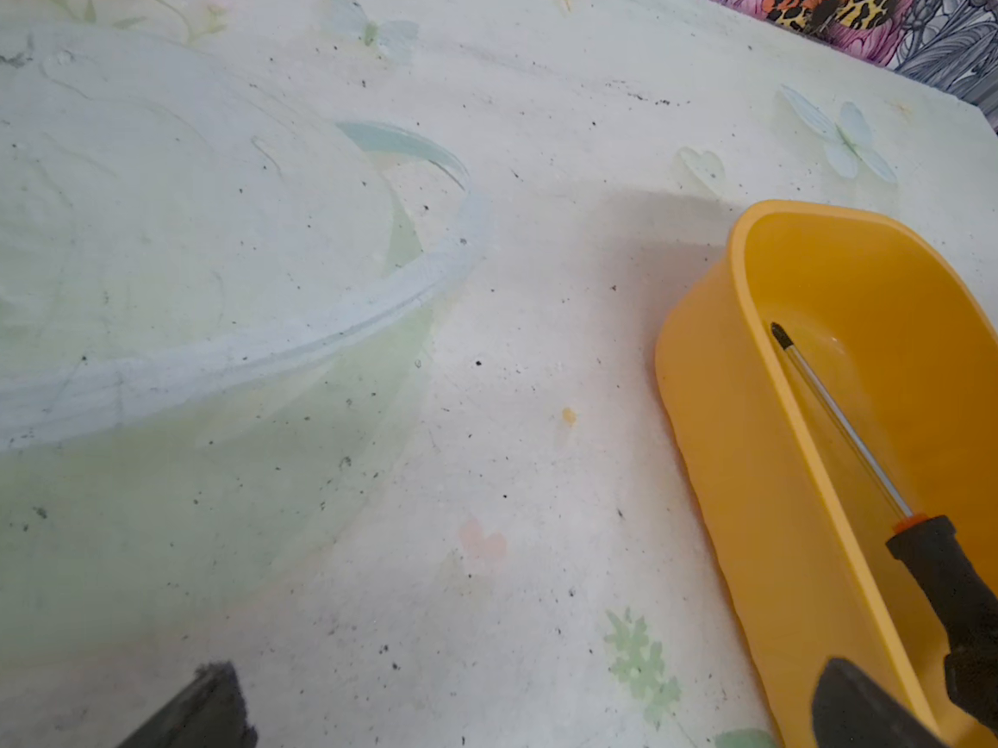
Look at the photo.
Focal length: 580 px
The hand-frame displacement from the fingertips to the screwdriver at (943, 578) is 15.4 cm to the right, 7.7 cm down and 10.1 cm forward.
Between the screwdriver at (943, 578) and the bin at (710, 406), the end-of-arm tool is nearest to the bin.
